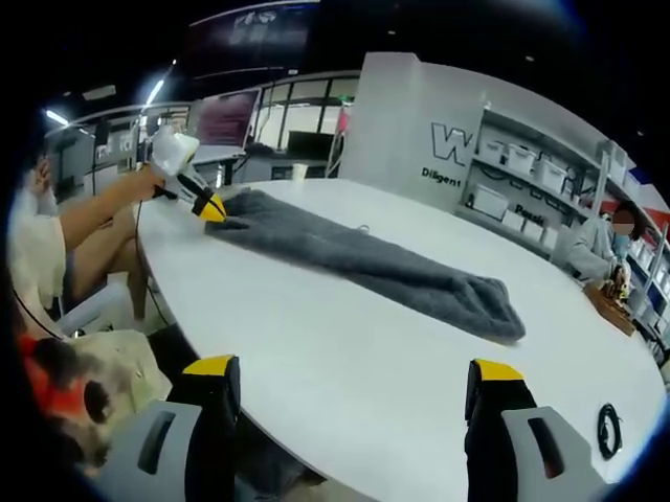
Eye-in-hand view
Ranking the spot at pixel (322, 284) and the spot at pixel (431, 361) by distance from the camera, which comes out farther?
the spot at pixel (322, 284)
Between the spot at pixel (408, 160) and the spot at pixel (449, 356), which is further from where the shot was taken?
the spot at pixel (408, 160)
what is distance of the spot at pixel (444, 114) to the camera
82.4 inches
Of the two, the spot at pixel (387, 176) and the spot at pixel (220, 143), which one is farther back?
the spot at pixel (387, 176)
